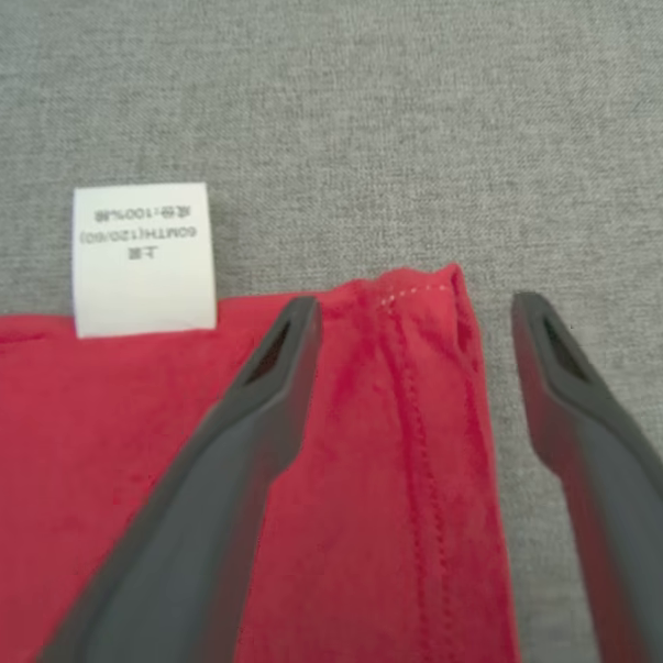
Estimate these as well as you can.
- breadth of the white care label at [143, 243] (millimeters): 26
